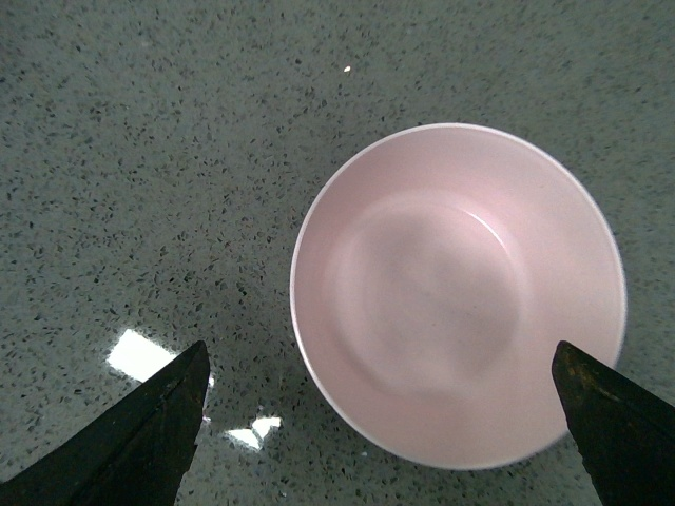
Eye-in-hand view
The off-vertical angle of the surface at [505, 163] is 14 degrees.
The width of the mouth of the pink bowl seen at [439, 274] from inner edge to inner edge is 11.3 centimetres.
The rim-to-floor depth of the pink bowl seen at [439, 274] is 4.5 centimetres.
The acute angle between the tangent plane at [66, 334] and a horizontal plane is 0 degrees.
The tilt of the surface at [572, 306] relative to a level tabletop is 74 degrees.
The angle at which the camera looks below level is 78 degrees.
